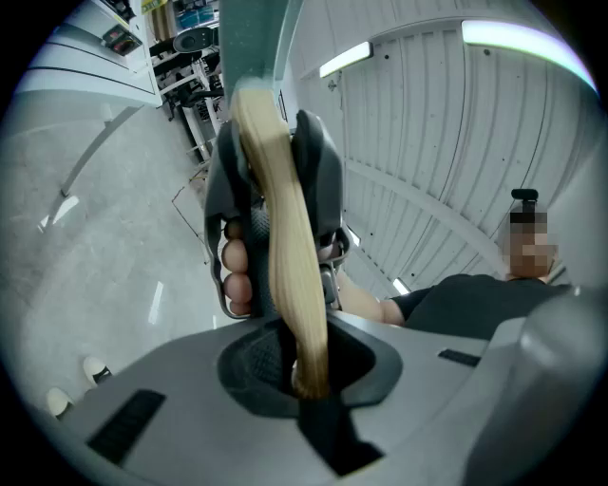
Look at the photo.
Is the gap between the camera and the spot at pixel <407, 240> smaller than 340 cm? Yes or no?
Yes

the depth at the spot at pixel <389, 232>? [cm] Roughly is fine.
233 cm

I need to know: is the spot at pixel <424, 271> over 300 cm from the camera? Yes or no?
No

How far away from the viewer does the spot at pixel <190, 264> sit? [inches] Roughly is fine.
53 in

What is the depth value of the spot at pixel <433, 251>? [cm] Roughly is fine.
159 cm

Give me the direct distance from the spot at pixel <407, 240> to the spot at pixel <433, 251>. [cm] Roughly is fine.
47 cm

